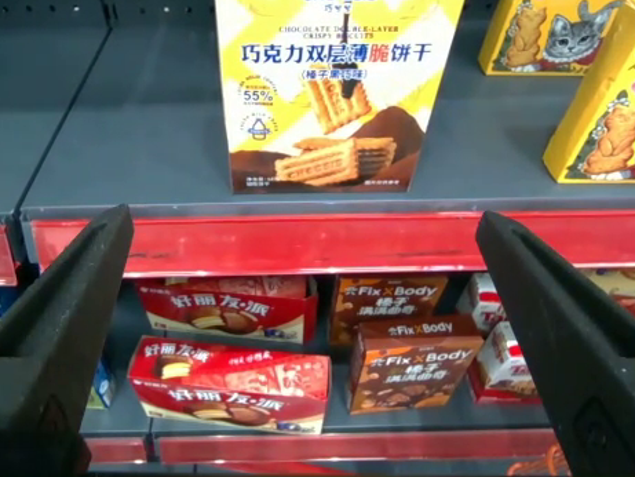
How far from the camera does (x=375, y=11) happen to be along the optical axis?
0.213 metres

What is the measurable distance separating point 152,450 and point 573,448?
0.594 meters

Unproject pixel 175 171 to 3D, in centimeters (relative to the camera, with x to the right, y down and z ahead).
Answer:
(-9.6, -4.5, 29.9)

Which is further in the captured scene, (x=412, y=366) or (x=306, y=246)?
(x=412, y=366)

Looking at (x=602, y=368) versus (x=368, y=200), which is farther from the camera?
(x=368, y=200)

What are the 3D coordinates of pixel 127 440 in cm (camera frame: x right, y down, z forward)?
(-24.1, 25.6, 55.5)

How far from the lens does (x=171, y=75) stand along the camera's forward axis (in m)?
0.390

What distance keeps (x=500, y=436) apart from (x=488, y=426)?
2.1 cm

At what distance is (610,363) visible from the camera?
0.079 m

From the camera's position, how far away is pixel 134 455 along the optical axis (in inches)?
22.62

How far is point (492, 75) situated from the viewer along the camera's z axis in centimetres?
41.6

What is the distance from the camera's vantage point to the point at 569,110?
0.301 m

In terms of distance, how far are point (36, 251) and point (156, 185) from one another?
0.089 m

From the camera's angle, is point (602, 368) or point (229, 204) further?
point (229, 204)

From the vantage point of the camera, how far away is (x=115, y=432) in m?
0.555

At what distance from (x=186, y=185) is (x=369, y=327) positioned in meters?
0.299

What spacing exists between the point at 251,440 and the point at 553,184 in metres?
0.449

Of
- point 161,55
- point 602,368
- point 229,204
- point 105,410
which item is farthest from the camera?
point 105,410

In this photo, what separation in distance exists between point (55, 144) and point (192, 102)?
109 millimetres

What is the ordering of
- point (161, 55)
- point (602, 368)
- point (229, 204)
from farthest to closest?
point (161, 55)
point (229, 204)
point (602, 368)

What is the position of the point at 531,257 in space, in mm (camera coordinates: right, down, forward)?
(47, 4, 105)

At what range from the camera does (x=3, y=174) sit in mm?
288

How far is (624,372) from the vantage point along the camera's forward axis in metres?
0.077
